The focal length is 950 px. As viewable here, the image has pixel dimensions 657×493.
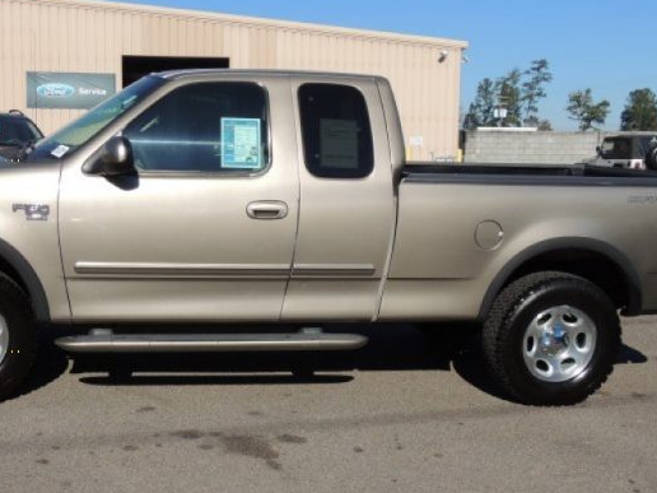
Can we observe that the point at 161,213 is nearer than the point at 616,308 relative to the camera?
Yes

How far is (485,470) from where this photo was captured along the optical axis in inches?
184

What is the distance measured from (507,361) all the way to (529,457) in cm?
87

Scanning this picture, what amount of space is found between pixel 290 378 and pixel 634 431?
2.07 m

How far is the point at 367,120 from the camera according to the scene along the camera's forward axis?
5.64 meters

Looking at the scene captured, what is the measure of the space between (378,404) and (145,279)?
1581 millimetres

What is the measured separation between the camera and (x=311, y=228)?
212 inches

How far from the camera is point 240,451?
4.76m

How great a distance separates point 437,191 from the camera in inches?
220

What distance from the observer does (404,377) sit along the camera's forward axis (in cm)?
633

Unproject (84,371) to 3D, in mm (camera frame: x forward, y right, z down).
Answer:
(6038, -1571, 803)

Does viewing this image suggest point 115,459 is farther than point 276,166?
No

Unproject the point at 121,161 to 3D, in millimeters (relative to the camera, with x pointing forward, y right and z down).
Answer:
(4958, -1083, -448)

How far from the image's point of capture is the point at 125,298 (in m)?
5.26

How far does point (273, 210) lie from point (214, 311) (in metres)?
0.66

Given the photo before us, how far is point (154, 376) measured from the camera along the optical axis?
5931mm

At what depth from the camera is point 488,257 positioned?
223 inches

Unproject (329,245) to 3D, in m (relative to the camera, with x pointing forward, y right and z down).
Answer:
(5.42, 0.00, -0.01)

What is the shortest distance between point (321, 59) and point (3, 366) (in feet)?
87.7

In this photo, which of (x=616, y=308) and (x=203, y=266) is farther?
(x=616, y=308)

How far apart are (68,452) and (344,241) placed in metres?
1.92
